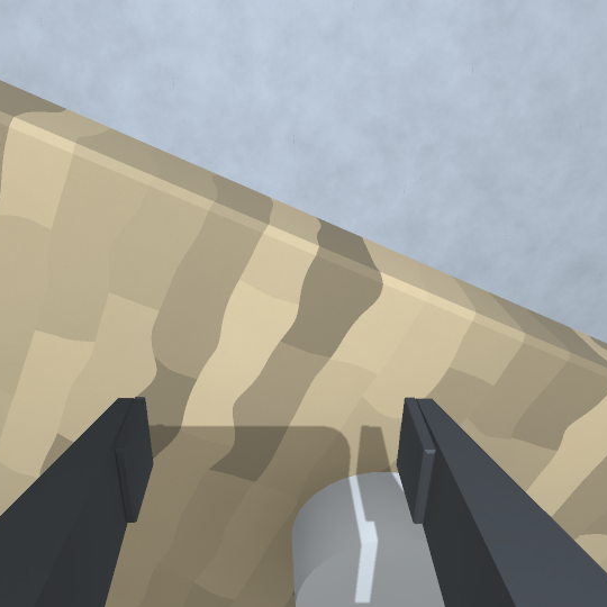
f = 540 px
Relative to the gripper, how far over to the left or right is point column 401, row 325? No need to be exact. 3 cm to the right, approximately.
Depth to the cap, please. No need to be exact. 15 cm.
Determine the axial distance between the fingertips and point column 257, row 256. No need to be exact. About 4 cm, forward only.
am i left of the cap
(Y/N) Y.
how far do I still have to push forward to be even with point column 401, row 325
No need to be exact. Approximately 4 cm.
As the gripper's camera sees it, which way, up or down, to aim at the cap? Down, toward the cap.
